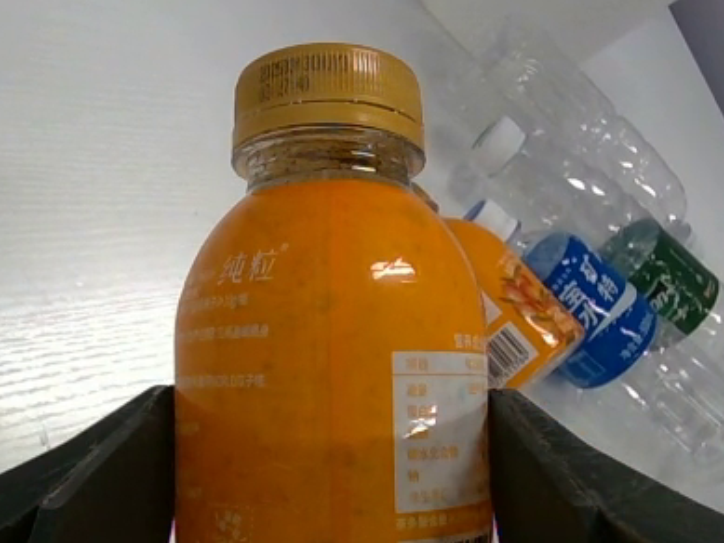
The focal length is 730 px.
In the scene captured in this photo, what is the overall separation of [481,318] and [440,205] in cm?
29.6

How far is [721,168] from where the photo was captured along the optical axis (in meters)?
0.668

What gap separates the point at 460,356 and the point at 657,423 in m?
0.363

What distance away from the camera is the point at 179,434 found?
130mm

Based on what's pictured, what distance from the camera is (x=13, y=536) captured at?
7.7 centimetres

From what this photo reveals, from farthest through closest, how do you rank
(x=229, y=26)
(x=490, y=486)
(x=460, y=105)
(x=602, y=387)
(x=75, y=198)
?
1. (x=460, y=105)
2. (x=602, y=387)
3. (x=229, y=26)
4. (x=75, y=198)
5. (x=490, y=486)

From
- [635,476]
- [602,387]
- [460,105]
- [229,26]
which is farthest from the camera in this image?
[460,105]

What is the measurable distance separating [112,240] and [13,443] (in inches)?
3.69

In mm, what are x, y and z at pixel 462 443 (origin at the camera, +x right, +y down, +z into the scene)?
(17, 29, 123)

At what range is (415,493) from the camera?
11.4cm

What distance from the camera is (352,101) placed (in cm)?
13.7

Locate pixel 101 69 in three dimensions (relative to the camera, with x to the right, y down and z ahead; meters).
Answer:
(-0.121, -0.093, 0.343)

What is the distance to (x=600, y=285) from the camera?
0.378m

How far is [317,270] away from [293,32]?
33.6cm

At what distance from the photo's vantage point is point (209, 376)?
0.402ft

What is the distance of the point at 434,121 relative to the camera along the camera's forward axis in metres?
0.462

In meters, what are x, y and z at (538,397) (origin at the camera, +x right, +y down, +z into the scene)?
(0.099, 0.071, 0.405)

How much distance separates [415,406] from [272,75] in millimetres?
68

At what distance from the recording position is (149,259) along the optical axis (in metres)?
0.313

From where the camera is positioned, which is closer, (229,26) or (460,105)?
(229,26)

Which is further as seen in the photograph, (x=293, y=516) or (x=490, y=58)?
(x=490, y=58)

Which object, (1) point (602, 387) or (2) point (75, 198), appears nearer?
(2) point (75, 198)

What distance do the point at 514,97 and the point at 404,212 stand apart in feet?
1.197
